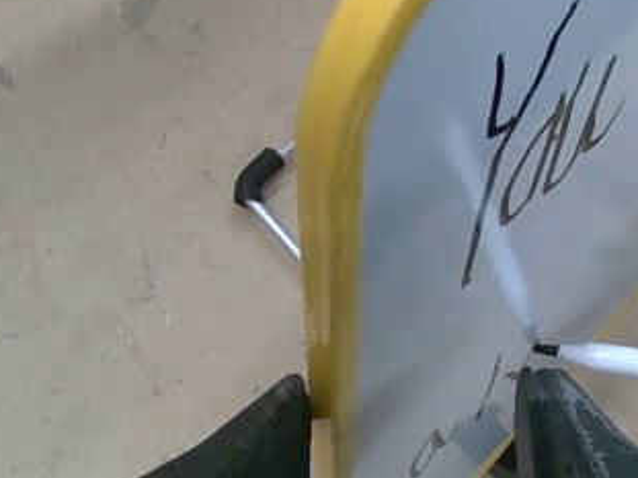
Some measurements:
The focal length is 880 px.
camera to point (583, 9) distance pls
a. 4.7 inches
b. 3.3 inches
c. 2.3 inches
a.
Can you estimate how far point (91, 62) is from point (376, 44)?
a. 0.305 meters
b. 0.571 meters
a.
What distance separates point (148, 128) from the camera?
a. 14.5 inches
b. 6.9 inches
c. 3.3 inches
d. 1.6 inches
a.
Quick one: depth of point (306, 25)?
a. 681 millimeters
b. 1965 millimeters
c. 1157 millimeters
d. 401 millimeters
d.
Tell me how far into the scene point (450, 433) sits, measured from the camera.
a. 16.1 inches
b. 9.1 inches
b.
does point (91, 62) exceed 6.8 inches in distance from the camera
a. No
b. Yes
b.
